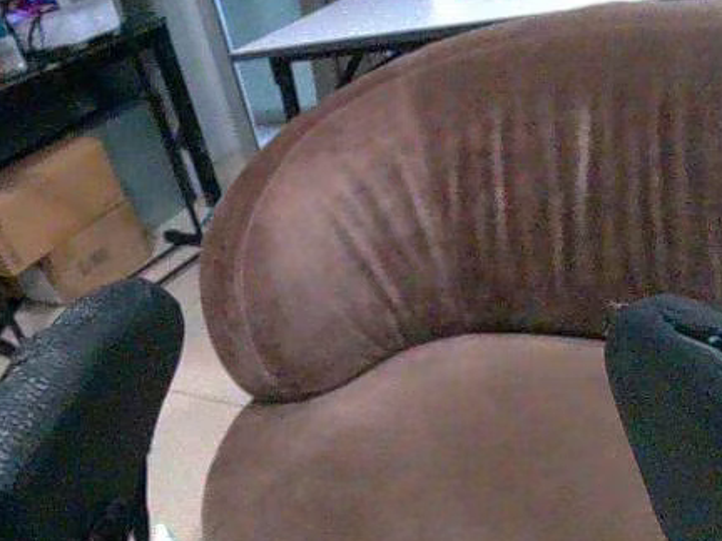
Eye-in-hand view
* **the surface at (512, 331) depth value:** 877 millimeters
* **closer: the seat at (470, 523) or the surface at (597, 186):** the seat at (470, 523)
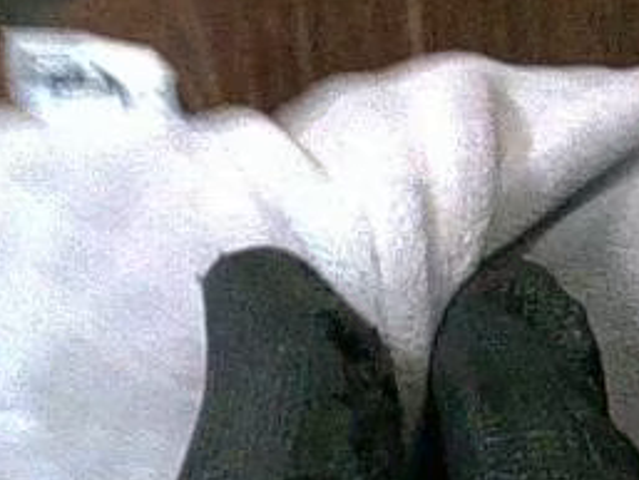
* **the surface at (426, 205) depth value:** 96 millimeters
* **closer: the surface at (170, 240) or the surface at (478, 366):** the surface at (478, 366)
